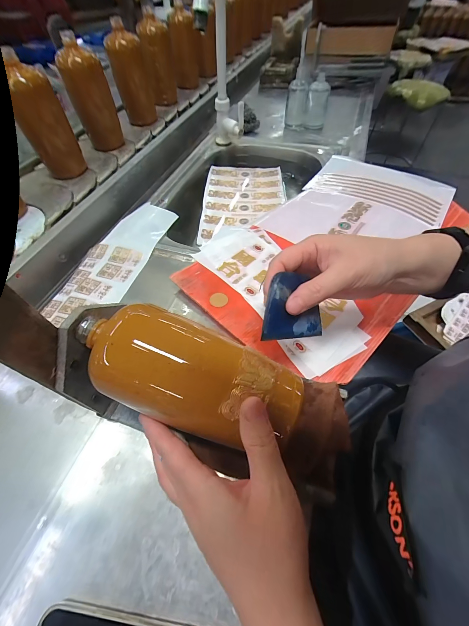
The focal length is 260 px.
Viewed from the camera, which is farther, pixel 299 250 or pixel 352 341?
pixel 352 341

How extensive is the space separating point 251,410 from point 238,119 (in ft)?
2.253

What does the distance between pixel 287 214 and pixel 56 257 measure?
1.368 ft

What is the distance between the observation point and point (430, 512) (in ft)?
0.474

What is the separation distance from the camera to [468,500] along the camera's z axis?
13.8 cm

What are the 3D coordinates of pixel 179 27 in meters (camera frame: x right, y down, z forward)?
(-0.154, -0.799, 0.730)

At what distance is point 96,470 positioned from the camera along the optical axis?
0.883ft

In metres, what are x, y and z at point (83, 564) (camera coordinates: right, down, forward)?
(-0.131, 0.218, 0.226)

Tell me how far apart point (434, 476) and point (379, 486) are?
0.108 metres

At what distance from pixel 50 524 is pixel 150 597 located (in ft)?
0.376

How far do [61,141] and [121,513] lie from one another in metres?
0.641

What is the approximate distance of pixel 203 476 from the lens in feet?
0.570

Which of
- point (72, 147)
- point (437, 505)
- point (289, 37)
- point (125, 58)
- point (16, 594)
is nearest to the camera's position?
point (437, 505)

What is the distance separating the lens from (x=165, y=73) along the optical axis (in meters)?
0.730

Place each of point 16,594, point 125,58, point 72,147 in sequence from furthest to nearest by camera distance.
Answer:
point 125,58 → point 72,147 → point 16,594

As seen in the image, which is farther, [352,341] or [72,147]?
[72,147]

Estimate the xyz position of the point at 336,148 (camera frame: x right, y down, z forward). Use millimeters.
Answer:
(256, -416, 656)

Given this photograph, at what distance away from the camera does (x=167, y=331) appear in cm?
21.8

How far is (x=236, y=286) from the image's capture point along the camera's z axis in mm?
381

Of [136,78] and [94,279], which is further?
[136,78]

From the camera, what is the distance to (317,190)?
0.529 meters

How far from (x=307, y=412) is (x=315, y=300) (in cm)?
10.6

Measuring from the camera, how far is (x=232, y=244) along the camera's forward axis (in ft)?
1.424
